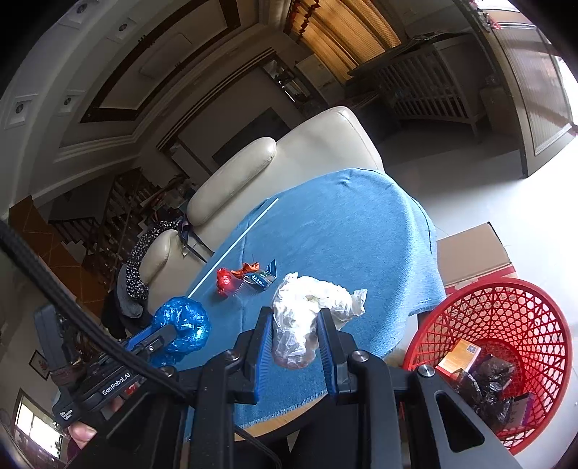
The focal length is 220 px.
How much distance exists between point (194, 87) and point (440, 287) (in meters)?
5.258

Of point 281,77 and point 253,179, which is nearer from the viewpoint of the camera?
point 253,179

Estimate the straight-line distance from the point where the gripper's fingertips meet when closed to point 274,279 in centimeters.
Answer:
35.4

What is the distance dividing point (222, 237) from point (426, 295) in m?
0.919

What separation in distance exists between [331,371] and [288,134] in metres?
1.000

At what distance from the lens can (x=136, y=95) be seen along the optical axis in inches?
88.18

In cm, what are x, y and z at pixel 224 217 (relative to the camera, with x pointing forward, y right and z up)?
(98.0, -31.5, 17.0)

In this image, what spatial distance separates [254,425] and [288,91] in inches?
204.88

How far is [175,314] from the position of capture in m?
0.217

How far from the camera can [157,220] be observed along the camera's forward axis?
2.896m

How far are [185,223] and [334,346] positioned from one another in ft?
3.527

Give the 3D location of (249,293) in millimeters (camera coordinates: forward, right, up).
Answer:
(514, -101, -92)

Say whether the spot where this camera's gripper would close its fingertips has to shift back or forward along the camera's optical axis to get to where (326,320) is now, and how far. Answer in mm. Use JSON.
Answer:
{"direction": "back", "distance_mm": 27}

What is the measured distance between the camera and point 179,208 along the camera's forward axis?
332.2cm

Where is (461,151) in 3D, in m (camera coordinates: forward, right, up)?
(1.201, 1.303, 0.795)

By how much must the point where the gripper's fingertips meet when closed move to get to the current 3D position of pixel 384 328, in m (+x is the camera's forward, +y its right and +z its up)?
(0.111, 0.109, -0.052)

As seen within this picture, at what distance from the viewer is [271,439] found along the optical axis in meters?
0.214

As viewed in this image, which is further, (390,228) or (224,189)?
(224,189)

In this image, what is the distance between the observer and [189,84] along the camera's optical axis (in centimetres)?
311.9

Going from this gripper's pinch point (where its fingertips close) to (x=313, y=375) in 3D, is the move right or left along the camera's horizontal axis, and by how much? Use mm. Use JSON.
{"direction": "right", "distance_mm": 26}

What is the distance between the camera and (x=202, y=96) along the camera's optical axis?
3538 millimetres

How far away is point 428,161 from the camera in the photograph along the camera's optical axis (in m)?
1.431

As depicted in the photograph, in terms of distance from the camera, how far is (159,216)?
2.937 metres

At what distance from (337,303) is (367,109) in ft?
8.927

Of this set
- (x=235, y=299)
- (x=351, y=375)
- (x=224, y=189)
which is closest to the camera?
(x=351, y=375)

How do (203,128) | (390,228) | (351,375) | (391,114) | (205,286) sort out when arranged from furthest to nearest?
(203,128) → (391,114) → (205,286) → (390,228) → (351,375)

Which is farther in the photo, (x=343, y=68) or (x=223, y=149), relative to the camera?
(x=223, y=149)
